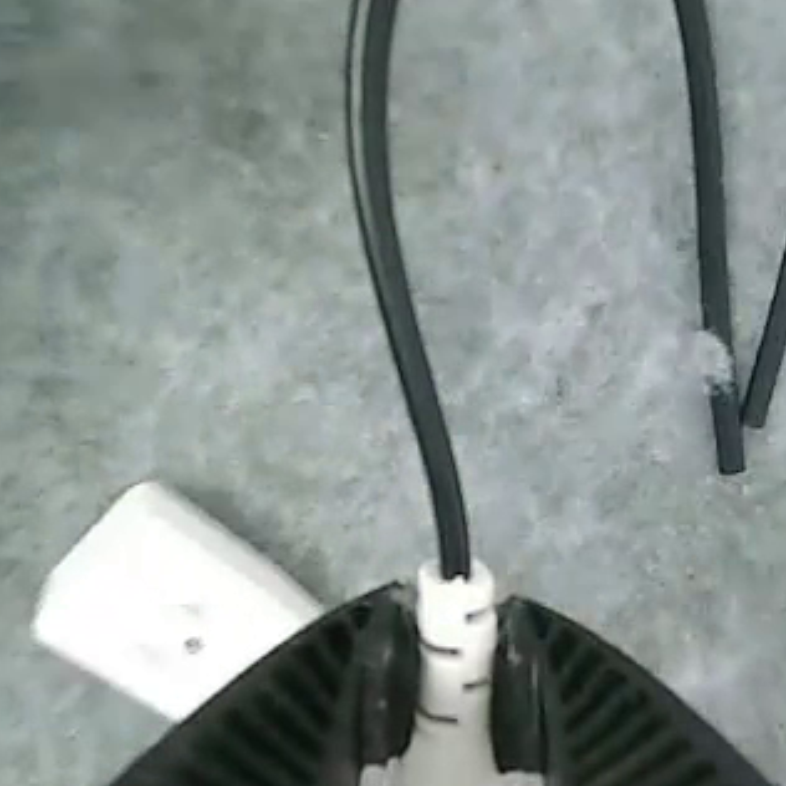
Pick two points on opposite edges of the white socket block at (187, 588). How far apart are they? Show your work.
Physical size ≈ 3.6 cm
Edges: (115, 687), (230, 531)
Apparent size = √((230 − 115)² + (687 − 531)²) = 194 px
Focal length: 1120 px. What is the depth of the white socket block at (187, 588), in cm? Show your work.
Distance from the camera = focal length × physical size ÷ apparent size = 1120 × 3.6 ÷ 194 = 20.8 cm
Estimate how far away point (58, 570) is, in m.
0.21
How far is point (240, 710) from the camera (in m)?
0.10
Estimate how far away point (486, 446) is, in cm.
22.3
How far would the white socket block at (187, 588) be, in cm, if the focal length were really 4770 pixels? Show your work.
Distance from the camera = focal length × physical size ÷ apparent size = 4770 × 3.6 ÷ 194 = 88.5 cm
